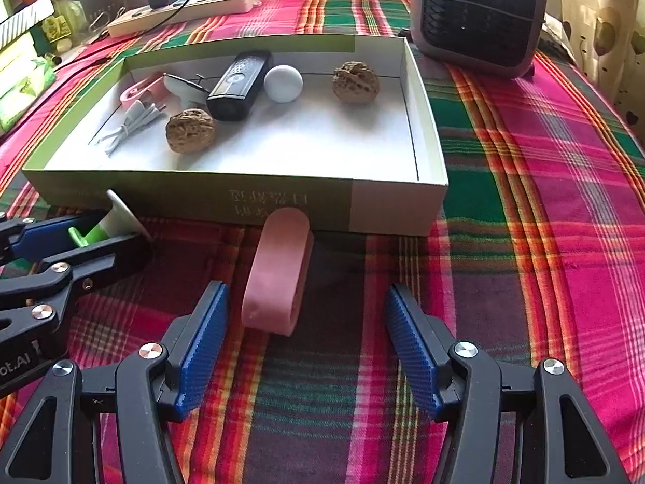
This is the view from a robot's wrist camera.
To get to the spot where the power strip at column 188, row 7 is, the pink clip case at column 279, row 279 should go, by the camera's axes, 15.6 centimeters left, 30.8 centimeters up and 25.9 centimeters forward.
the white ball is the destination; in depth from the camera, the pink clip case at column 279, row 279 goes farther
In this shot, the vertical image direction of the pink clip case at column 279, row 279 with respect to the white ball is down.
